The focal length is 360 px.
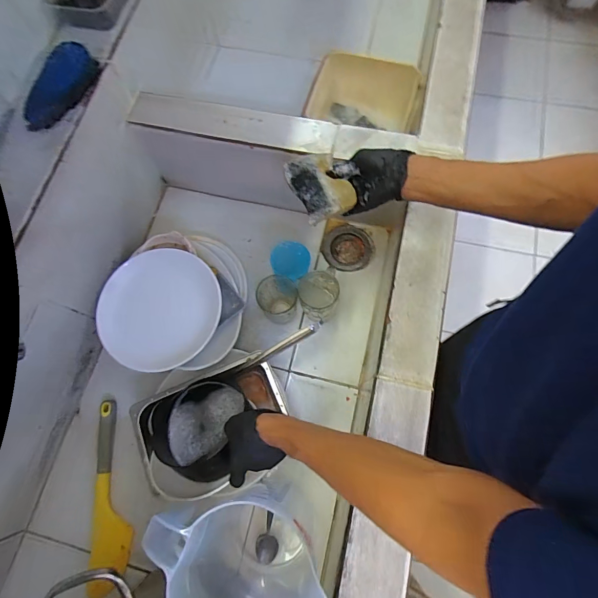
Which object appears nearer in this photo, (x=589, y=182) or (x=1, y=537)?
(x=589, y=182)

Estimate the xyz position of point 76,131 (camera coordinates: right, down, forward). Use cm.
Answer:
(-37.8, -28.5, 61.4)

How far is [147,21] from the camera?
98.7cm

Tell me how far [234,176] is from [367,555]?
71.3cm

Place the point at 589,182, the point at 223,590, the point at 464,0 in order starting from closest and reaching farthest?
the point at 589,182
the point at 223,590
the point at 464,0

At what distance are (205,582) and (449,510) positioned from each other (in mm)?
541

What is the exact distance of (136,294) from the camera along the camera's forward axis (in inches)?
25.07

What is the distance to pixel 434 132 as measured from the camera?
0.650 meters

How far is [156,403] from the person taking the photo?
654 millimetres

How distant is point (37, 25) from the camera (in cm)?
58.4

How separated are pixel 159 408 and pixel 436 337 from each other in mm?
486

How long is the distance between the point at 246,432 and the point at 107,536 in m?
0.411

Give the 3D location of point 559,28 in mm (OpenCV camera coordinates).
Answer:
(1471, -1526, 2042)

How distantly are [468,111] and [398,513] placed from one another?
68.8 cm

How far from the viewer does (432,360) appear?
0.531 meters

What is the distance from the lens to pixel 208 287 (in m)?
0.674

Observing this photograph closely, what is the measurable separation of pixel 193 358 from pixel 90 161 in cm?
40.7

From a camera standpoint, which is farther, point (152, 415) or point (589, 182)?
point (152, 415)

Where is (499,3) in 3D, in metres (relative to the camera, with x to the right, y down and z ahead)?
(1.135, -1.667, 2.041)

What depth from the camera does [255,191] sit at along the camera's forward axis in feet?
2.670

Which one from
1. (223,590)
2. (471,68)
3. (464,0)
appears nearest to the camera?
(223,590)

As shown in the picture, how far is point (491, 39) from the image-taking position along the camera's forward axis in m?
2.061

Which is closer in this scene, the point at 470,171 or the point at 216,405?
the point at 470,171
